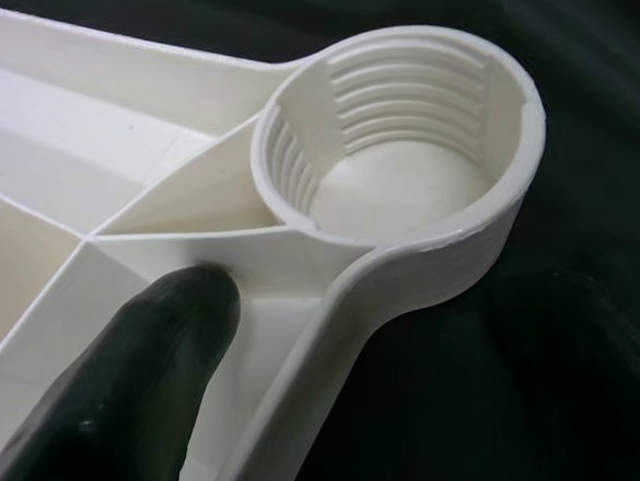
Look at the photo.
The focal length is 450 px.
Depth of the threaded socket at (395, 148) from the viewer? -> The camera is 12.6 centimetres from the threaded socket at (395, 148).
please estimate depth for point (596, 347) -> About 6.9 centimetres.
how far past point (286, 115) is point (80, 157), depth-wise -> Roughly 6.0 centimetres farther from the camera.
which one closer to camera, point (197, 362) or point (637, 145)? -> Should be point (197, 362).
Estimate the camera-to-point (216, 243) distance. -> 9.4 centimetres or so.
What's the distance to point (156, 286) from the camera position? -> It's 7.9 centimetres away.
